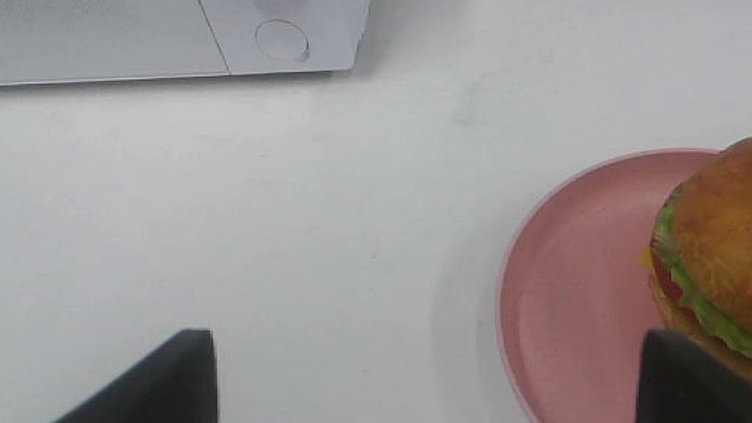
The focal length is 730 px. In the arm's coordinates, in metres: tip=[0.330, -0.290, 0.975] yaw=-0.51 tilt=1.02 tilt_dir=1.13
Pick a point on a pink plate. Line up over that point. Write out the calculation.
Pink plate: at (577, 307)
Where the gripper would land: below the image
Gap right in the image ≈ 0.057 m
Gap up in the image ≈ 0.134 m
Image right, in the arm's axes = (cos(yaw), sin(yaw)) = (cos(-0.51), sin(-0.51)) = (0.873, -0.488)
Image up, in the arm's axes = (-sin(yaw), cos(yaw)) = (0.488, 0.873)
Move = gap right × image right + gap up × image up = 0.057 × (0.873, -0.488) + 0.134 × (0.488, 0.873) = (0.115, 0.089) m
Goal = tip + move = (0.330, -0.290) + (0.115, 0.089) = (0.445, -0.201) m
Length of the move = √(0.115² + 0.089²) = 0.145 m
Lined up before moving (within 0.02 m)? 0.145 ≥ 0.02, so no
